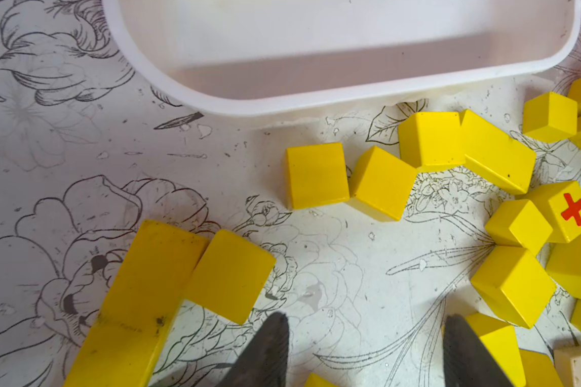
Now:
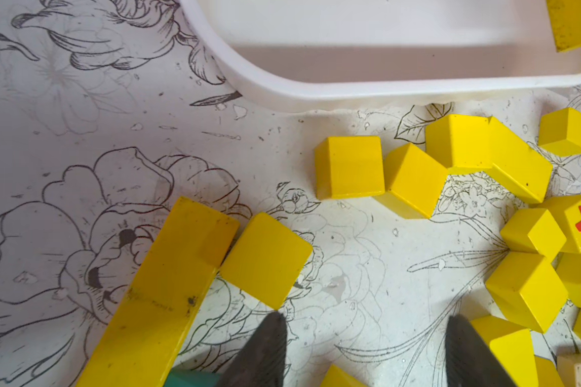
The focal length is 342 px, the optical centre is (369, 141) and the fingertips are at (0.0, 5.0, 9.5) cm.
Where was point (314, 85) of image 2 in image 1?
[266, 100]
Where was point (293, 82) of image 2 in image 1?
[240, 101]
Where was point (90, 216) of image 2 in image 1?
[62, 246]
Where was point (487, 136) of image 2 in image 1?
[459, 131]
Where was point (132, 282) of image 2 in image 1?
[102, 306]
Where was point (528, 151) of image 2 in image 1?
[508, 141]
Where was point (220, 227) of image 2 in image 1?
[185, 247]
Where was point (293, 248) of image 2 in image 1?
[255, 263]
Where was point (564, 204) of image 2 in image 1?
[548, 193]
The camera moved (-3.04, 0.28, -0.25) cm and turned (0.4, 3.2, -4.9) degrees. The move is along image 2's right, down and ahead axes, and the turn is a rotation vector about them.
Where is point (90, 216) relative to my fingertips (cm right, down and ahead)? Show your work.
Match in image 1: (62, 246)
Lens distortion: small
With the camera's turn undone = (62, 246) rotated by (-0.4, -3.2, 4.9) degrees = (16, 225)
Shift in x = 16 − 90 = -74 px
Pixels from centre = 16 − 369 = -353 px
Depth = (focal length × move right − pixels from centre × move ahead) ÷ shift = (342 × (-3.04) − (-353) × (-0.25)) ÷ (-74) = (-1039.68 − 88.25) ÷ (-74) = -1127.93 ÷ (-74) = 15.2 cm
Right of the camera ≈ -12.3 cm
Down from the camera ≈ 3.2 cm
Offset = (right, down, depth) − fingertips = (-12.3, 3.2, 15.2) − (0.0, 5.0, 9.5) = (-12.3, -1.8, 5.7) cm
Is that point where the fingertips would close? no
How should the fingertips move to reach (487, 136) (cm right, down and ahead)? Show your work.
Match in image 1: (459, 131)
Lens distortion: small
With the camera's turn undone = (459, 131) rotated by (-0.4, -3.2, 4.9) degrees = (439, 140)
Shift in x = 439 − 487 = -48 px
Pixels from centre = 439 − 369 = 70 px
Depth = (focal length × move right − pixels from centre × move ahead) ÷ shift = (342 × (-3.04) − 70 × (-0.25)) ÷ (-48) = (-1039.68 − (-17.5)) ÷ (-48) = -1022.18 ÷ (-48) = 21.3 cm
Right of the camera = (x − centre x) × depth ÷ focal length = (487 − 369) × 21.3 ÷ 342 = 7.3 cm
Down from the camera = (y − centre y) × depth ÷ focal length = (136 − 141) × 21.3 ÷ 342 = -0.3 cm
Offset = (right, down, depth) − fingertips = (7.3, -0.3, 21.3) − (0.0, 5.0, 9.5) = (7.3, -5.3, 11.8) cm
Is that point where the fingertips would close? no
